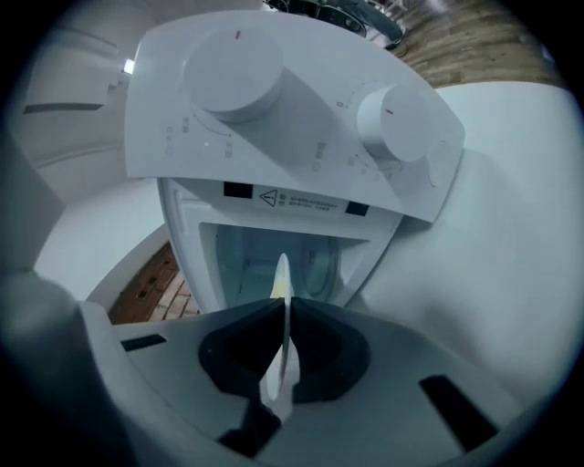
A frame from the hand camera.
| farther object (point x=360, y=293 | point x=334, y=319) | point x=360, y=293 |
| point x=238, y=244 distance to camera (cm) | 40.0 |
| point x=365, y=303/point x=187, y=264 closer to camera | point x=187, y=264 |
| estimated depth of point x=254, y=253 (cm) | 46.6 |
